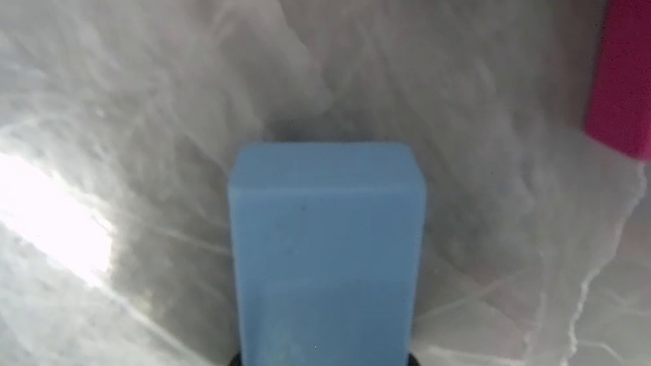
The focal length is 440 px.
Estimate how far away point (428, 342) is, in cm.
10.3
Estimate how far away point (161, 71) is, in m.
0.072
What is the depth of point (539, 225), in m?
0.098
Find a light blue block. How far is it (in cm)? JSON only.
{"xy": [326, 204], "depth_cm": 6.4}
